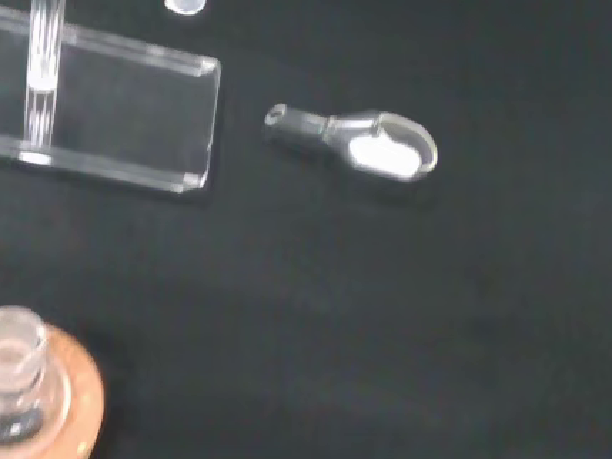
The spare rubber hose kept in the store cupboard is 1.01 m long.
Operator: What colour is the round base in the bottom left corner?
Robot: It is a light orange-brown.
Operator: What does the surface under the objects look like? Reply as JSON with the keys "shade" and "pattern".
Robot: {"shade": "dark", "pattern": "plain"}
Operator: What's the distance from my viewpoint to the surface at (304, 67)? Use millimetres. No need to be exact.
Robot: 563mm
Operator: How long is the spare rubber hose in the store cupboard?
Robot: 1.01 m
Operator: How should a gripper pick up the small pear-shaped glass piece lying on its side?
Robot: Grip it gently by its narrow neck, since the glass could break or roll.
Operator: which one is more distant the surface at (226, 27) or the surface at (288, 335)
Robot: The surface at (226, 27)
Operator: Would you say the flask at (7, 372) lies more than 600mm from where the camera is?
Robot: Nope
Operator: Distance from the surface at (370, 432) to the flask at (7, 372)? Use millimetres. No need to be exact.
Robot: 194mm
